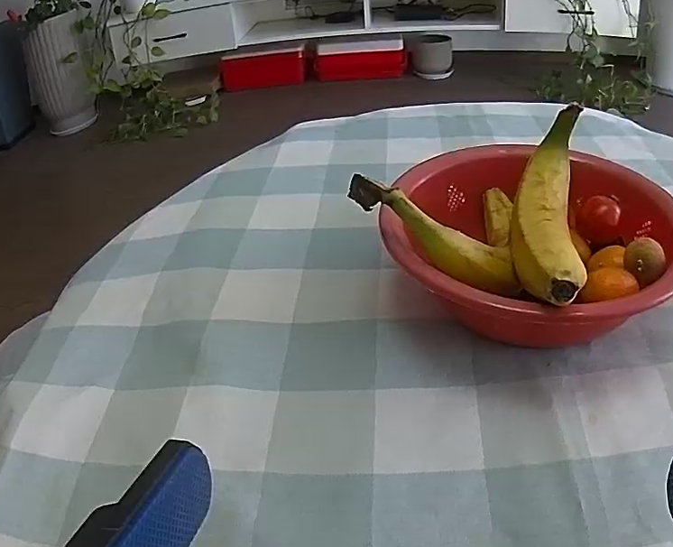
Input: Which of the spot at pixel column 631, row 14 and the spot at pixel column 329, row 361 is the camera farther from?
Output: The spot at pixel column 631, row 14.
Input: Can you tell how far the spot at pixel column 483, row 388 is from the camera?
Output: 27.7 cm.
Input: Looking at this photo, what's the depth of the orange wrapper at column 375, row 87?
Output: Not in this picture.
